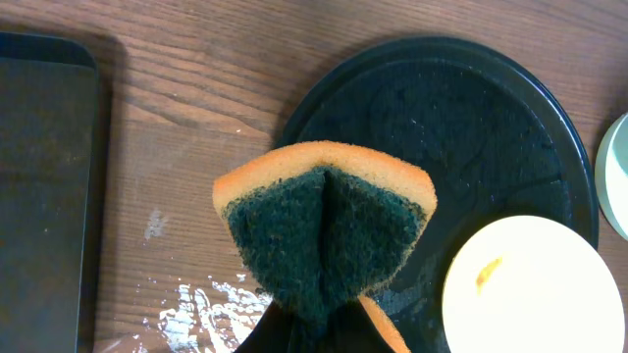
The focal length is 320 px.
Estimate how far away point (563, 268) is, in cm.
33.5
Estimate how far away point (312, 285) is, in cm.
7.0
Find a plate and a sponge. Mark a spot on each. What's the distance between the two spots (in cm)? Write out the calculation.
Plate: pixel (430, 101), depth ≈ 32.9 cm
Sponge: pixel (326, 206), depth ≈ 7.0 cm
Offset in the image plane ≈ 14.3 cm
Depth offset = 32.9 - 7.0 = 25.9 cm
Total distance = √(offset in the image plane² + depth offset²) = √(14.3² + 25.9²) = 29.6 cm
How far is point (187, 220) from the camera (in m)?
0.278
